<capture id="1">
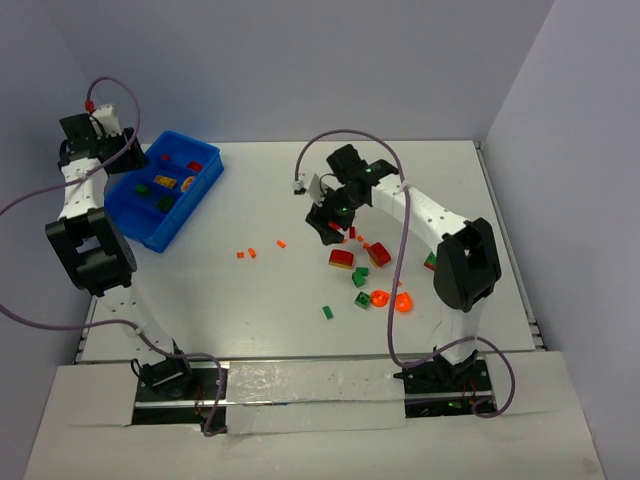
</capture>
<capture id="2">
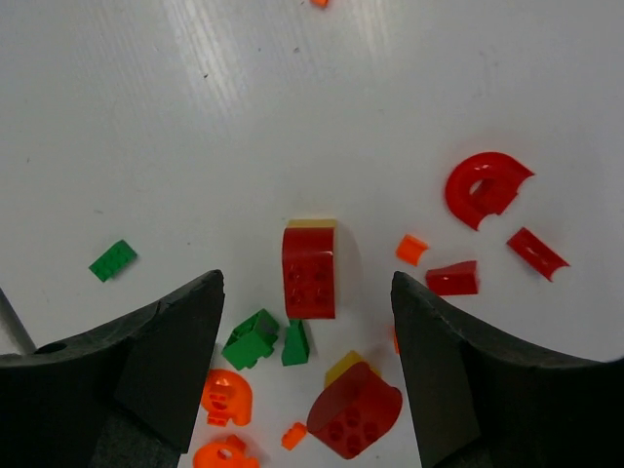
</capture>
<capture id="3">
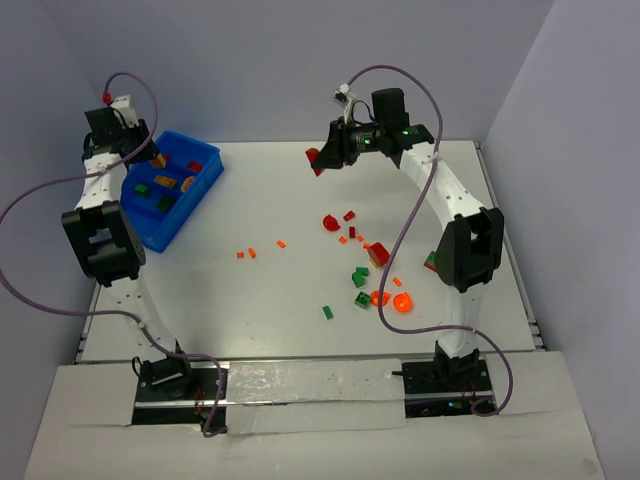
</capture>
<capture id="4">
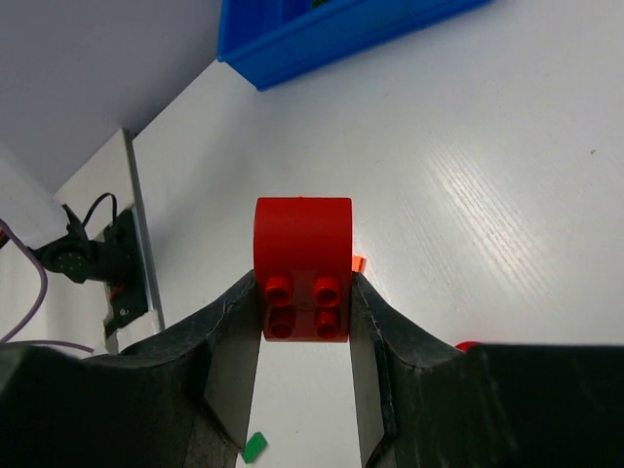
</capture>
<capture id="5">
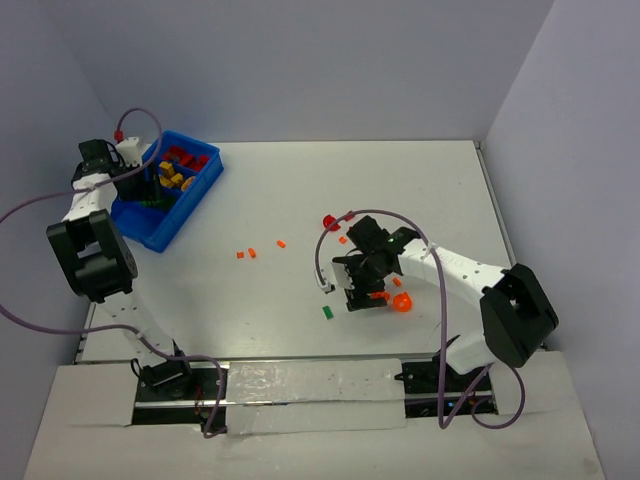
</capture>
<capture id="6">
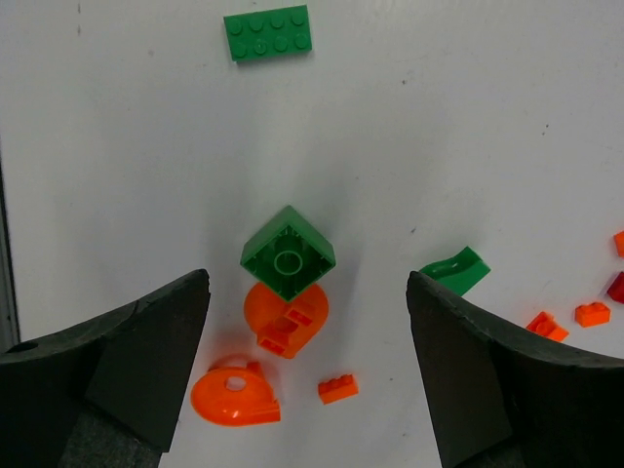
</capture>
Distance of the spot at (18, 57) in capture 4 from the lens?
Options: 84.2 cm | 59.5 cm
59.5 cm
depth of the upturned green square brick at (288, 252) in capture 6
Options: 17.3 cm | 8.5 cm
17.3 cm
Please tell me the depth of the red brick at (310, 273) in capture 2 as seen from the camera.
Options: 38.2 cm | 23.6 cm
23.6 cm
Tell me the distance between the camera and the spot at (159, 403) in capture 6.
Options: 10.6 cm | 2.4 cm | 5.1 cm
10.6 cm
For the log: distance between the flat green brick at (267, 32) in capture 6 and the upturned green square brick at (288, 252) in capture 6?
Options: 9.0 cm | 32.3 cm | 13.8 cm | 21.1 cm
9.0 cm
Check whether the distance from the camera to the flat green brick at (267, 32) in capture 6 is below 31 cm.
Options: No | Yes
Yes
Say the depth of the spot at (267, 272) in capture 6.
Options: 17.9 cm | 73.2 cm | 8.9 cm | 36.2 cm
17.9 cm
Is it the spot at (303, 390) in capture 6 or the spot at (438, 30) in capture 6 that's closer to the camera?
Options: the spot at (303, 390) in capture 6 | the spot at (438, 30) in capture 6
the spot at (438, 30) in capture 6
